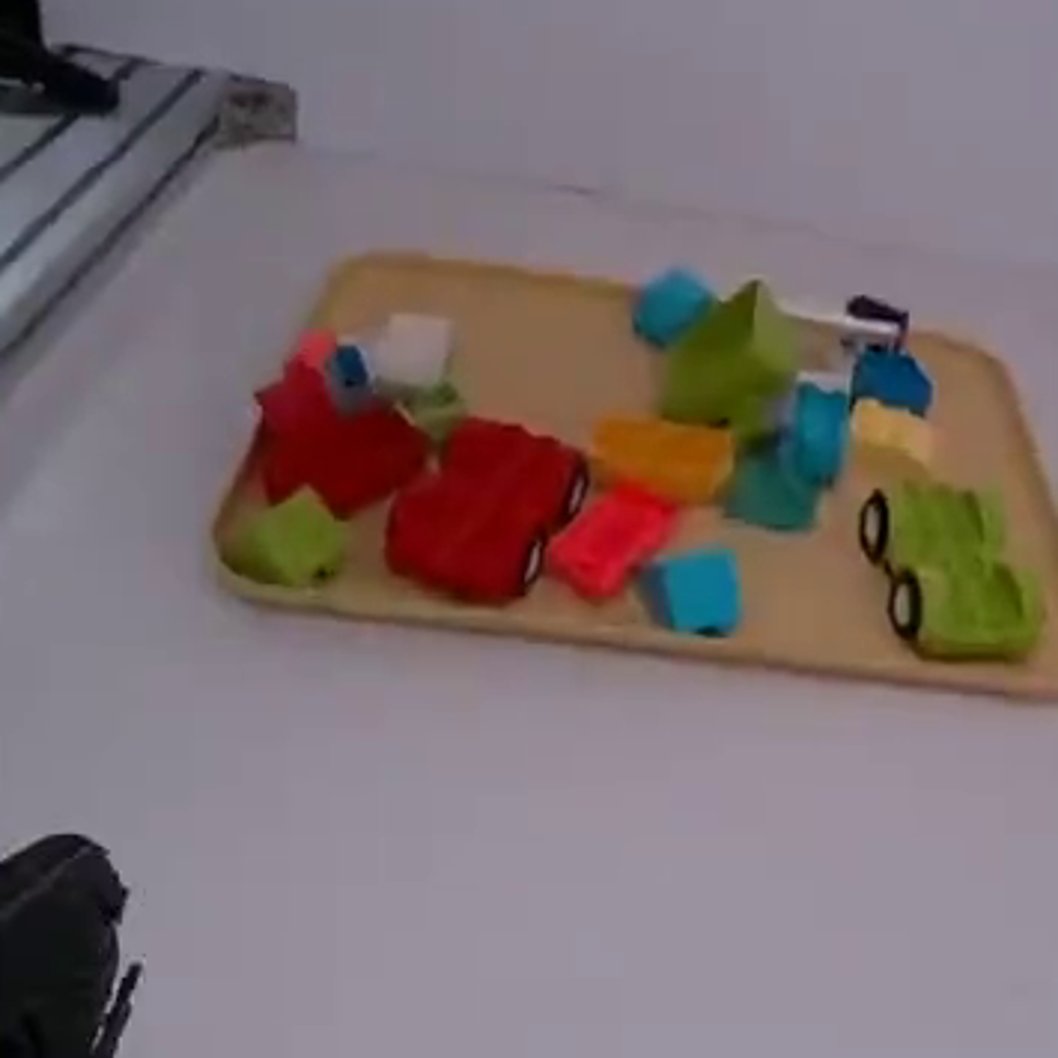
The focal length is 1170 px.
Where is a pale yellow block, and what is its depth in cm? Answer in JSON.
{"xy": [886, 436], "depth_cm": 57.8}
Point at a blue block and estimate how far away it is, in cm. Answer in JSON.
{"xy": [675, 302], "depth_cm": 62.8}
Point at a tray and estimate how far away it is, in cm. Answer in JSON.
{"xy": [546, 356], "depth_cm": 61.5}
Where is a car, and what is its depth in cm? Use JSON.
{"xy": [469, 529], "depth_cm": 47.2}
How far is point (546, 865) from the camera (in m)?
0.39
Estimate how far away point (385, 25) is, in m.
0.72
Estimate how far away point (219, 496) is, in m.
0.50
